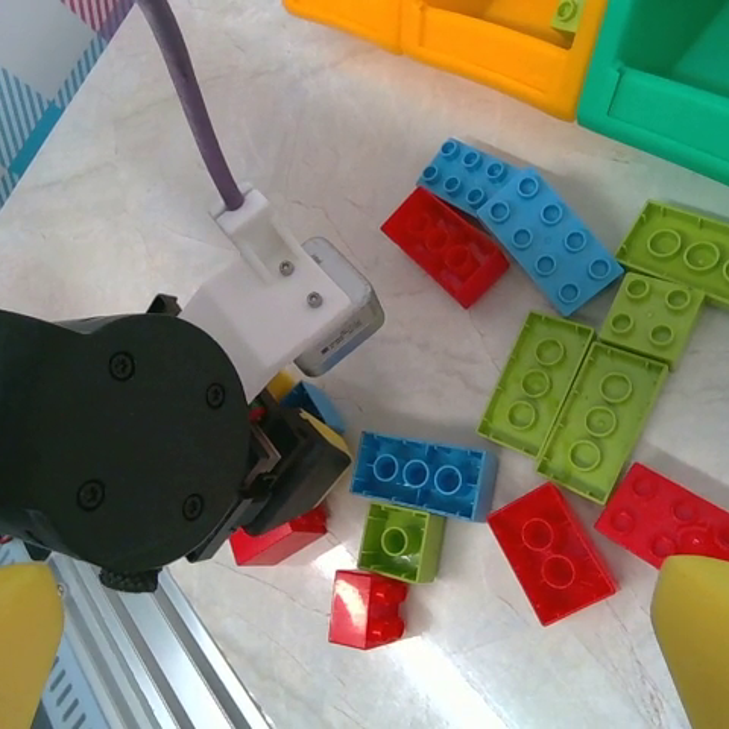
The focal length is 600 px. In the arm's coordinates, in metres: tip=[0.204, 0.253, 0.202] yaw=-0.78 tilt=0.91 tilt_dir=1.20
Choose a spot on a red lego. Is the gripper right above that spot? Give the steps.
Red lego: at (559, 568)
Going straight down, the gripper lands at: (554, 584)
Offset right in the image ≈ 0.003 m
Offset up in the image ≈ 0.006 m
Image right, in the arm's axes = (cos(yaw), sin(yaw)) = (cos(-0.78), sin(-0.78)) = (0.711, -0.703)
Image up, in the arm's axes = (-sin(yaw), cos(yaw)) = (0.703, 0.711)
Move = offset right × image right + offset up × image up = 0.003 × (0.711, -0.703) + 0.006 × (0.703, 0.711) = (0.006, 0.002) m
New position = tip + move = (0.204, 0.253) + (0.006, 0.002) = (0.210, 0.255) m
Distance to move = √(0.006² + 0.002²) = 0.006 m
Lined up (within 0.02 m)? 0.006 < 0.02, so yes
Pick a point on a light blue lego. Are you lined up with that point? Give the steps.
Light blue lego: at (462, 175)
Going straight down, the gripper lands at: (554, 584)
Offset right in the image ≈ -0.020 m
Offset up in the image ≈ 0.202 m
Image right, in the arm's axes = (cos(yaw), sin(yaw)) = (cos(-0.78), sin(-0.78)) = (0.711, -0.703)
Image up, in the arm's axes = (-sin(yaw), cos(yaw)) = (0.703, 0.711)
Move = offset right × image right + offset up × image up = -0.020 × (0.711, -0.703) + 0.202 × (0.703, 0.711) = (0.128, 0.158) m
New position = tip + move = (0.204, 0.253) + (0.128, 0.158) = (0.332, 0.411) m
Distance to move = √(0.128² + 0.158²) = 0.203 m
Lined up (within 0.02 m)? 0.203 ≥ 0.02, so no
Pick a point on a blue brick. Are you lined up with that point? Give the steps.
Blue brick: at (567, 261)
Going straight down, the gripper lands at: (554, 584)
Offset right in the image ≈ 0.024 m
Offset up in the image ≈ 0.135 m
Image right, in the arm's axes = (cos(yaw), sin(yaw)) = (cos(-0.78), sin(-0.78)) = (0.711, -0.703)
Image up, in the arm's axes = (-sin(yaw), cos(yaw)) = (0.703, 0.711)
Move = offset right × image right + offset up × image up = 0.024 × (0.711, -0.703) + 0.135 × (0.703, 0.711) = (0.112, 0.079) m
New position = tip + move = (0.204, 0.253) + (0.112, 0.079) = (0.316, 0.332) m
Distance to move = √(0.112² + 0.079²) = 0.137 m
Lined up (within 0.02 m)? 0.137 ≥ 0.02, so no
